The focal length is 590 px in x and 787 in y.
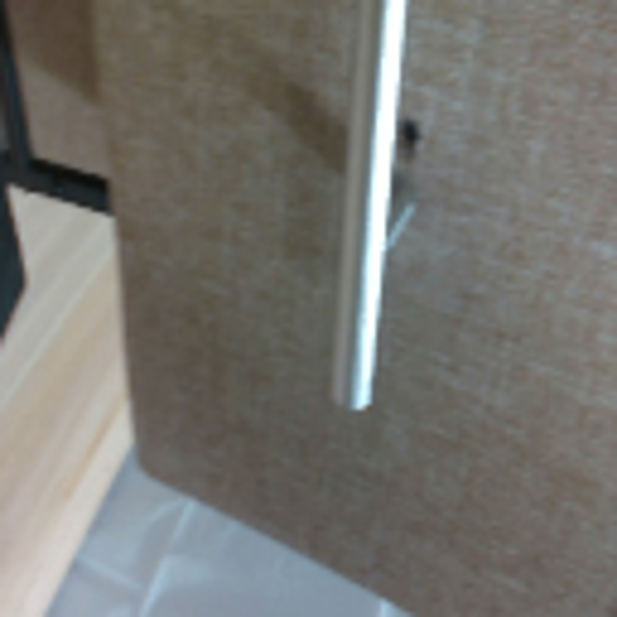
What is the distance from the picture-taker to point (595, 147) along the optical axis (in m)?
0.14

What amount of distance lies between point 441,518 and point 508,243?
0.08m

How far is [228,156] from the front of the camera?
0.18m

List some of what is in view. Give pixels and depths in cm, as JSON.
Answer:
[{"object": "silvery bar handle", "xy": [368, 204], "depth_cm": 13.9}, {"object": "topmost drawer", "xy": [228, 267], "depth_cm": 19.6}]

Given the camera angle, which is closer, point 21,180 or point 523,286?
point 523,286

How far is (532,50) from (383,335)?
0.07 m

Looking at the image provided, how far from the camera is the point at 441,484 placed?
0.646ft

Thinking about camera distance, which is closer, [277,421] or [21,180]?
[277,421]

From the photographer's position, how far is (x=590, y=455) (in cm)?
17.4

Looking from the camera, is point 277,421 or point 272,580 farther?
point 272,580

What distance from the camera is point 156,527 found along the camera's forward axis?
688 millimetres

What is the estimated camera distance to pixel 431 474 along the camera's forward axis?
19.7cm

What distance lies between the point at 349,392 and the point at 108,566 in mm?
582

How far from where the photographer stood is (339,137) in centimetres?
16.5

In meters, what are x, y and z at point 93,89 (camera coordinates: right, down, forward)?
(-0.145, -0.110, 0.405)

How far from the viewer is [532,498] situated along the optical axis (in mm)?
186

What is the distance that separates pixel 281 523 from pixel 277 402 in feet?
0.14

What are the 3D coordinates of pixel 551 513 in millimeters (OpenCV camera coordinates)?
(75, 48, 186)
